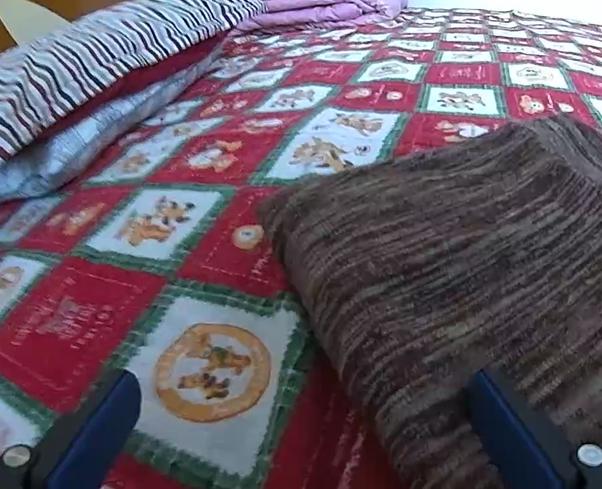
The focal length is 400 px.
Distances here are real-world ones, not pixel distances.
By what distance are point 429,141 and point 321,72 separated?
0.266 meters

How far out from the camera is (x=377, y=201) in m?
0.168

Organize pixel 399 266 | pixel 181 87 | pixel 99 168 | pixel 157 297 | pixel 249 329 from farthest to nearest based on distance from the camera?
pixel 181 87 → pixel 99 168 → pixel 157 297 → pixel 249 329 → pixel 399 266

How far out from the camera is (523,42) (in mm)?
577

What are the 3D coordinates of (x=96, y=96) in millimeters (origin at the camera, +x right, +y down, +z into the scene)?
(-222, -164, 368)

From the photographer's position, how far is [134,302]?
192 mm

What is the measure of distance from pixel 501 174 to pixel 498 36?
2.112 feet

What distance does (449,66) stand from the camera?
459 millimetres

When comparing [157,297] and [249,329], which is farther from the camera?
[157,297]

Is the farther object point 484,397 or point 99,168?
point 99,168

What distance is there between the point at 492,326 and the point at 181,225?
0.634ft

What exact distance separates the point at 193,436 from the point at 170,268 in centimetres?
10.5

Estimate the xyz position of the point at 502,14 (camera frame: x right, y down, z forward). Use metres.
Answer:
(0.605, -0.699, 0.924)

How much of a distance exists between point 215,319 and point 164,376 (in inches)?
1.41

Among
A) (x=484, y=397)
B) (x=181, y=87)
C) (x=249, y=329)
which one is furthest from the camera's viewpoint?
(x=181, y=87)

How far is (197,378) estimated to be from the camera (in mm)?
150

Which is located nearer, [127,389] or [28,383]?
[127,389]

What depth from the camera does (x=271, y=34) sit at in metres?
0.959

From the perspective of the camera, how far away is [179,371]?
0.506ft

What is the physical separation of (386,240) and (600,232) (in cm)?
9.8

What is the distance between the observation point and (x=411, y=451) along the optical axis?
92mm

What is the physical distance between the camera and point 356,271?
0.459 feet

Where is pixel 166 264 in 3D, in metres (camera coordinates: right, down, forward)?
(-0.076, 0.011, 0.214)
